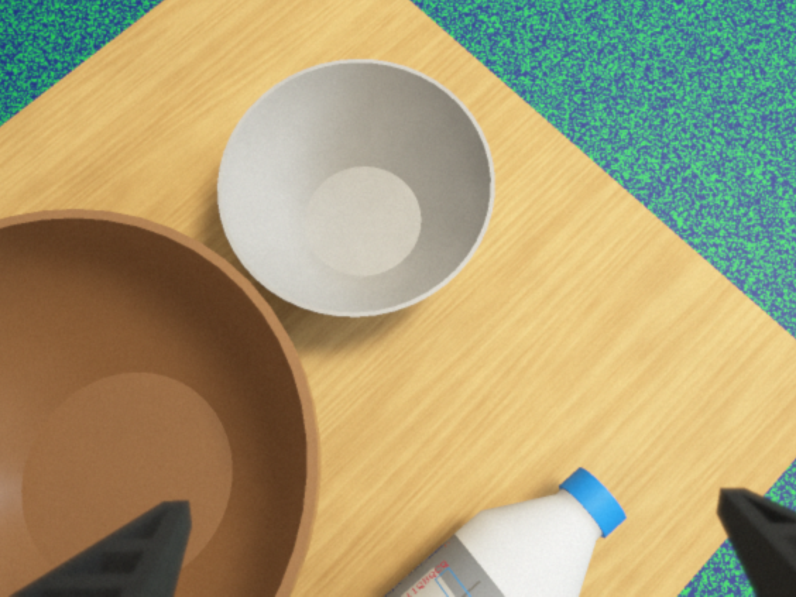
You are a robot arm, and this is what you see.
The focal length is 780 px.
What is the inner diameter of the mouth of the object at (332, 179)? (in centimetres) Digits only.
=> 13.0
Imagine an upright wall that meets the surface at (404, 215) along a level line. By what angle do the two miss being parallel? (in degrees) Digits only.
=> 90
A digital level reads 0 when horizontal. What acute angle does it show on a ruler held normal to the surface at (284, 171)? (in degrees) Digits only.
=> 32
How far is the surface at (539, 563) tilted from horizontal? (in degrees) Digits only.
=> 27
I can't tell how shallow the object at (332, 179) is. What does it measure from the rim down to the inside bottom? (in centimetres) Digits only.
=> 5.5
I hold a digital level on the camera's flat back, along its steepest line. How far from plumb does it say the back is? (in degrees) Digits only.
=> 76
